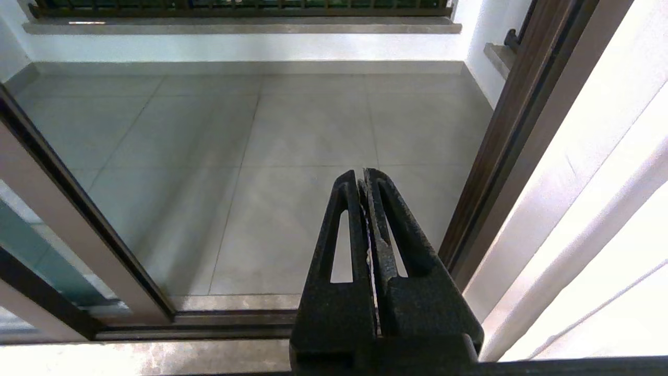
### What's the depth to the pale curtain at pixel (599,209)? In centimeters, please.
approx. 37.9 centimeters

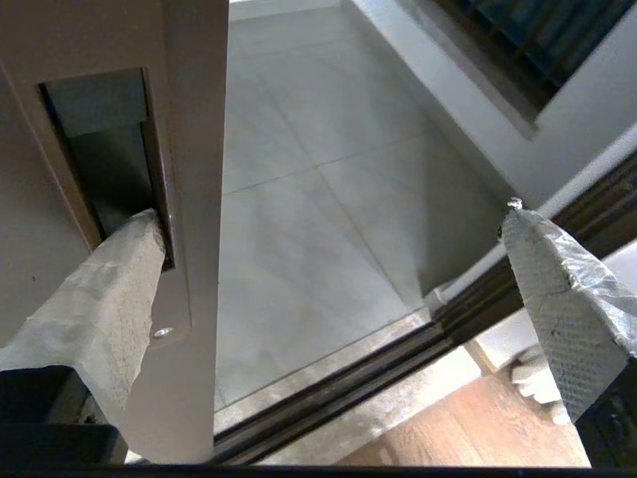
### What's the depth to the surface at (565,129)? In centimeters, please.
approx. 127.2 centimeters

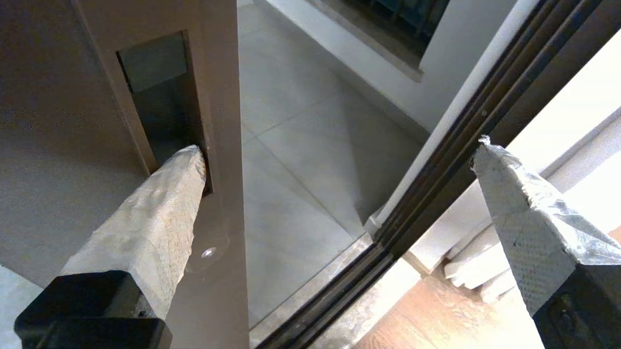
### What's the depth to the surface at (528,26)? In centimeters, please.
approx. 54.7 centimeters

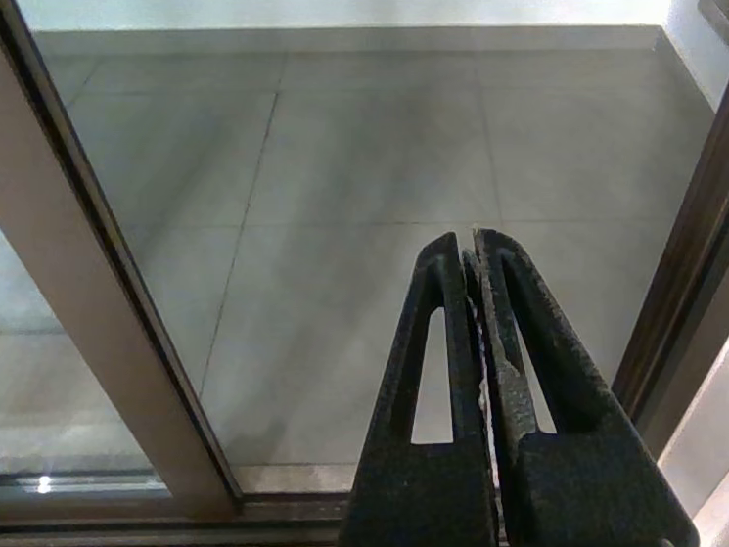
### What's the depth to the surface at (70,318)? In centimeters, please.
approx. 65.7 centimeters

